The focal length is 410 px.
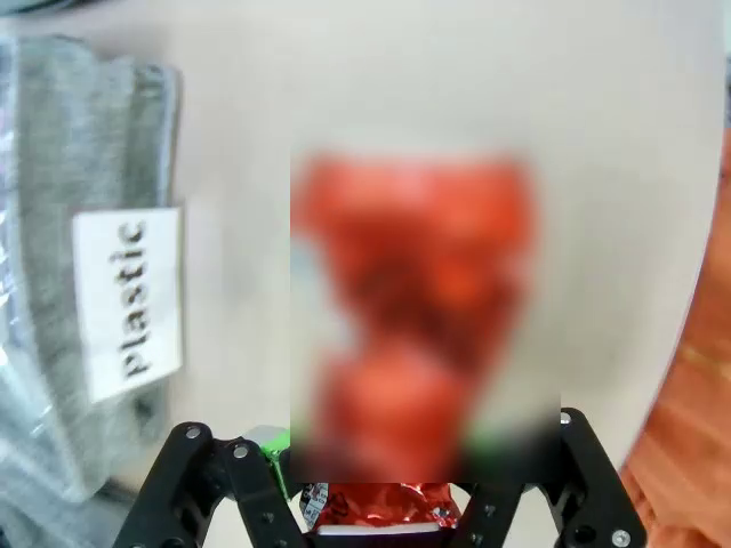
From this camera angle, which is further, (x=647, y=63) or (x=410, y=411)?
(x=647, y=63)

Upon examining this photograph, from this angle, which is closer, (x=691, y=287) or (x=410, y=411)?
(x=410, y=411)

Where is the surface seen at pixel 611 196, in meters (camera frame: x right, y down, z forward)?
(0.136, -0.047, 0.199)

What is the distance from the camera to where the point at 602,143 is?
19.3cm

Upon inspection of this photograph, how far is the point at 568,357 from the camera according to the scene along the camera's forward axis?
0.225 meters

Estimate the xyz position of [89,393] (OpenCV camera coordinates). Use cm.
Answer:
(-15.7, 6.3, 19.3)

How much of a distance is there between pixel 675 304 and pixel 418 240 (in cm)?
21.2

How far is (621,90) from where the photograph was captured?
183 mm

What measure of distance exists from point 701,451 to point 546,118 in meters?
0.285

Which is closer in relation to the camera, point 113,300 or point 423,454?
point 423,454

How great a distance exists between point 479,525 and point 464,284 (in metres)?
0.055

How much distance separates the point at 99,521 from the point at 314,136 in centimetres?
34.9

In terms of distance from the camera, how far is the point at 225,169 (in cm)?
22.9

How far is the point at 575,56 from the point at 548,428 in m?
0.195

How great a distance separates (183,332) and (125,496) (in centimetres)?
19.7

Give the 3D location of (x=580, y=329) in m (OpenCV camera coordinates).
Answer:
(0.125, 0.027, 0.220)

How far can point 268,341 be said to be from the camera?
25.1 centimetres

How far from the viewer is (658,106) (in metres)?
0.181

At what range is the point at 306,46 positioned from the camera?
0.672 feet

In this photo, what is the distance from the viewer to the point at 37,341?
0.159 meters

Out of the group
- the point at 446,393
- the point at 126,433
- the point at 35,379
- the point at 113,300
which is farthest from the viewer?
the point at 126,433

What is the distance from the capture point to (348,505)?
3.94 inches

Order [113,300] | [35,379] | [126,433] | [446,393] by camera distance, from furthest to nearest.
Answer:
1. [126,433]
2. [113,300]
3. [35,379]
4. [446,393]
